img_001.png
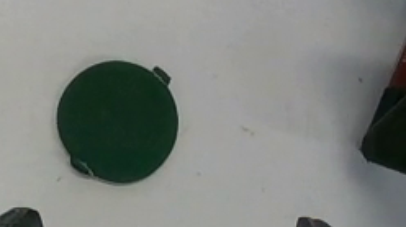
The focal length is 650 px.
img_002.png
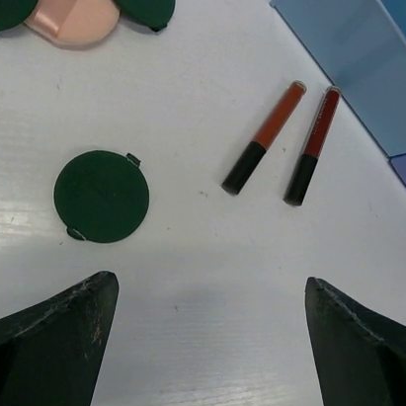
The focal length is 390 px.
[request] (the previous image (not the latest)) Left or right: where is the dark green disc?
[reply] Left
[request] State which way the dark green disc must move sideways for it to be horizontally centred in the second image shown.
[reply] Right
